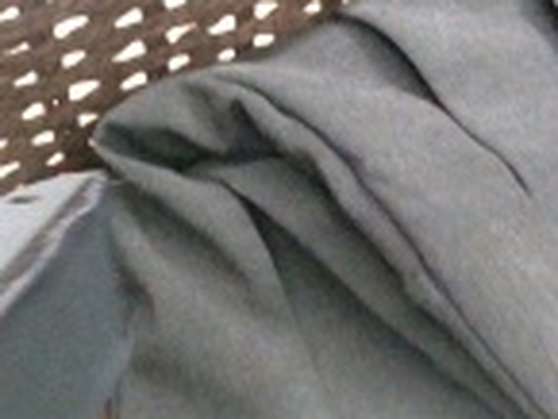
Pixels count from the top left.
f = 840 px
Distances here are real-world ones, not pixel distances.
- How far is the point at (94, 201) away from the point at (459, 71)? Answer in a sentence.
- Taking depth into account, the point at (94, 201) and the point at (459, 71) are 15.1 cm apart.
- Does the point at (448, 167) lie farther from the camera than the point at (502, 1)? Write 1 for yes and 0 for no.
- 0
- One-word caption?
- Fabric
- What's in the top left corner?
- A brown woven surface with holes
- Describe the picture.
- A blurry close-up shows folded, creased grey fabric against a brown woven surface with bright gaps, with a smooth blue-grey area and a pale edge at the lower left.
